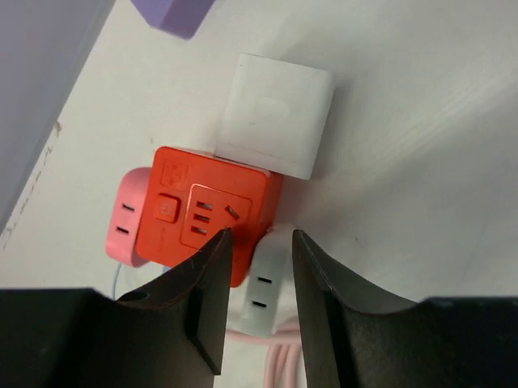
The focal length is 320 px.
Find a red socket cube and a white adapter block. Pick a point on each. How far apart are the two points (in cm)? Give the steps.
Red socket cube: pixel (213, 212), depth ~ 14.6 cm
White adapter block: pixel (274, 121), depth ~ 15.1 cm
Difference in the image plane ~ 5.1 cm
Depth difference = 15.1 - 14.6 = 0.5 cm
Distance = sqrt(difference in the image plane**2 + depth difference**2) = sqrt(5.1**2 + 0.5**2) = 5.1 cm
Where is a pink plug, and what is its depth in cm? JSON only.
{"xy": [127, 230], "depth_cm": 16.5}
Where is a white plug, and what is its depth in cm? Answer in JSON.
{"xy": [267, 285], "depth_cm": 15.0}
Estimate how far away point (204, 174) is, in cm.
14.6
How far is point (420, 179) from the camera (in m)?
0.17
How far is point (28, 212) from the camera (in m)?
0.43
